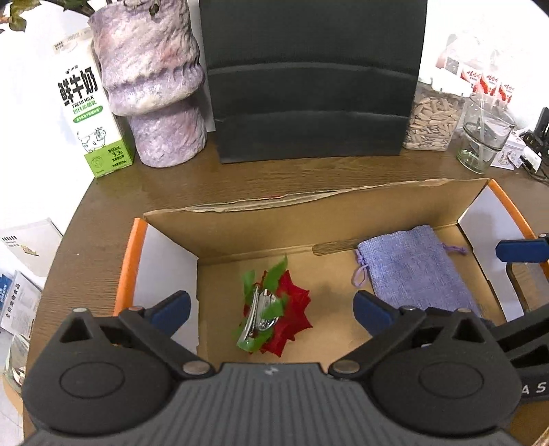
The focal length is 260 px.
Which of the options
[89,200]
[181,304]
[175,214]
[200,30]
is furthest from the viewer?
[89,200]

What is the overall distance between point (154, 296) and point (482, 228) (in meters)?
0.309

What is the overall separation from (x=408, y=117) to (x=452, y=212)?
0.485 feet

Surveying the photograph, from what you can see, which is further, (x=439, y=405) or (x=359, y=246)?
(x=359, y=246)

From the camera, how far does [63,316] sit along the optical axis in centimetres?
19.4

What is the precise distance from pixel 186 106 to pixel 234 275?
228 mm

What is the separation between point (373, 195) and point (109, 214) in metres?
0.307

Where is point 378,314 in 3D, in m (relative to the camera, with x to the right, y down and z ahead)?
(0.049, 0.039, 0.107)

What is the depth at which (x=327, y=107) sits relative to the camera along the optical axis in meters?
0.284

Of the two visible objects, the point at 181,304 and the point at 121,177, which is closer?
the point at 181,304

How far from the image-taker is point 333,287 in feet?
0.685

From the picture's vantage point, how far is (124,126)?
32.0 cm

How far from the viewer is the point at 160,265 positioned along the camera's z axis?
17.5 centimetres

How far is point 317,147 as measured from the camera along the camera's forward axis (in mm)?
322

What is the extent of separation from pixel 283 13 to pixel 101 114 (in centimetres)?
27.1

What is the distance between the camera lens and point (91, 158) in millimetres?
313

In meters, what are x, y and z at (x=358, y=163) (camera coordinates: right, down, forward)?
(0.115, -0.090, 0.325)

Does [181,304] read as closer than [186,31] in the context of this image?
Yes

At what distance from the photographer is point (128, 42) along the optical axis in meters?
0.185

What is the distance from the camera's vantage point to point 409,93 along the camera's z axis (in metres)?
0.260

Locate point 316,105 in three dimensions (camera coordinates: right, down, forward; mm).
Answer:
(53, -151, 282)

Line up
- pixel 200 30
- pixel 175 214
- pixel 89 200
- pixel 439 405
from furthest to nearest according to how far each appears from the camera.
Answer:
pixel 89 200 → pixel 200 30 → pixel 175 214 → pixel 439 405

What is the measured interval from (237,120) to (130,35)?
169mm
